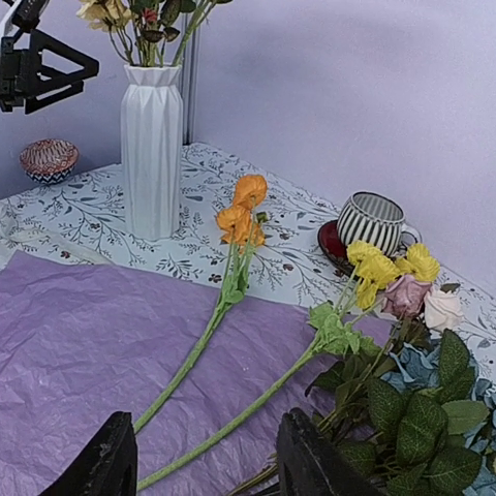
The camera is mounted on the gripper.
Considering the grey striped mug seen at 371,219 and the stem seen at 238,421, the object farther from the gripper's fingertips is the grey striped mug.
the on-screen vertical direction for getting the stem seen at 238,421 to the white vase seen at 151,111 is up
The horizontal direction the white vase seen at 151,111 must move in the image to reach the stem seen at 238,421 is right.
